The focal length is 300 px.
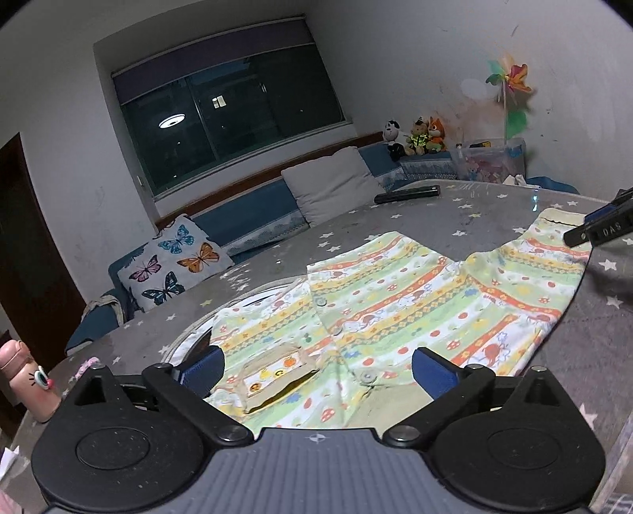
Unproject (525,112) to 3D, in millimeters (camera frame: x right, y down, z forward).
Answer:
(1138, -915, 1129)

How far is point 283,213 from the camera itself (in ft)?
6.640

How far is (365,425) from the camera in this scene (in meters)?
0.180

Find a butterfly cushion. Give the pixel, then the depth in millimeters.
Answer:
(174, 263), 1577 millimeters

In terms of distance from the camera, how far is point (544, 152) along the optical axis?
1.184m

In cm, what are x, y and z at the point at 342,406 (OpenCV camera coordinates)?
(1.7, 9.5, 20.2)

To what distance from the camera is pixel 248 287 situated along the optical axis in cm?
51.7

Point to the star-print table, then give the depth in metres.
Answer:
(396, 222), 0.556 metres

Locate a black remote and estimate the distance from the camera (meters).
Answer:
(408, 194), 0.666 meters

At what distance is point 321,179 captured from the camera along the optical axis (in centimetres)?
194.1

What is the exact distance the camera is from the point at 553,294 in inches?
8.76

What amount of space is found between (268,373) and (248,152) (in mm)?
2728

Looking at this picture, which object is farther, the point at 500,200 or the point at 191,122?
the point at 191,122

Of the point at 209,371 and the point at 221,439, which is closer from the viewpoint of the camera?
the point at 221,439

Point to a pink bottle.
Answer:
(30, 382)

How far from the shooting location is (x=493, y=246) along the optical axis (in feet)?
1.152

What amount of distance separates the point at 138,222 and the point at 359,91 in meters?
2.258

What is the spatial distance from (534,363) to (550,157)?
1.670 m

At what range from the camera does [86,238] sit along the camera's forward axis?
1.628 meters

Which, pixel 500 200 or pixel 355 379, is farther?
pixel 500 200

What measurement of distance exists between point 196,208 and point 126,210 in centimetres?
56.0
